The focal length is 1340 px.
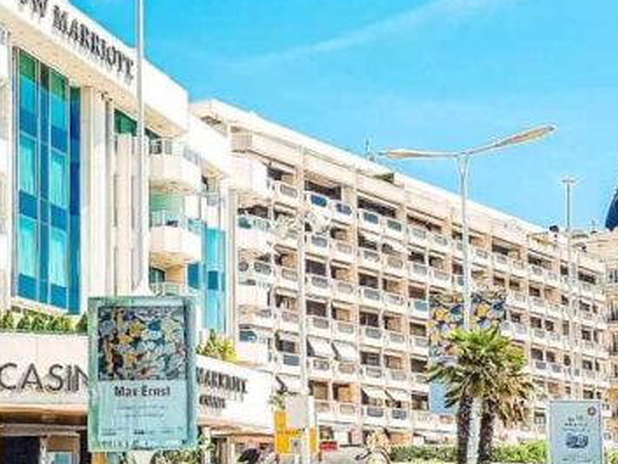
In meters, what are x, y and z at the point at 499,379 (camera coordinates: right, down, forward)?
(4.47, 3.47, 31.72)

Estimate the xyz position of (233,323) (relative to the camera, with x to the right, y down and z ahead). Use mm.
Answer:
(-3585, 4323, 63263)

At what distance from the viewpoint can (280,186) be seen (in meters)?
73.2

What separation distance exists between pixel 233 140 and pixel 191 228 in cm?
1554

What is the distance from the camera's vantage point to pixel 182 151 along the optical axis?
2246 inches

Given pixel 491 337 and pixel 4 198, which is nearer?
pixel 491 337

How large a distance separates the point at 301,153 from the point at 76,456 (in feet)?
110

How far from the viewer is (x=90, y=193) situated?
50.8 metres

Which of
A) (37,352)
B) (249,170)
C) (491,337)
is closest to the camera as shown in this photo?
(491,337)

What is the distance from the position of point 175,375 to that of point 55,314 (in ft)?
96.7

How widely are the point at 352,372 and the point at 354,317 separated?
12.1ft

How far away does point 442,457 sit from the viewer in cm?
6690

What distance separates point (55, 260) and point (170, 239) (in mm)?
8114

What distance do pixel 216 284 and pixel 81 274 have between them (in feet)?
38.7

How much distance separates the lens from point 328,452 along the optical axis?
148 feet

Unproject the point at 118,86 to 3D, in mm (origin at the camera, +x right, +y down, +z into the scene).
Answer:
(-7453, -5650, 52165)

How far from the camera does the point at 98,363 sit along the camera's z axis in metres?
18.8

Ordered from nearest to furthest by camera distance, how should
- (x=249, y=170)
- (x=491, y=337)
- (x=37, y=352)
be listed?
(x=491, y=337), (x=37, y=352), (x=249, y=170)

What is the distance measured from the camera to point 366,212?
8030 cm

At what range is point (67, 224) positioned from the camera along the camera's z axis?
49.2m

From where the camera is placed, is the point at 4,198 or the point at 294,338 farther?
the point at 294,338

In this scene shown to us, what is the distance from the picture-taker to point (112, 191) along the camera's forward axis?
53407 millimetres

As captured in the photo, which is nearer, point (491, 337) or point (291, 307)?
point (491, 337)
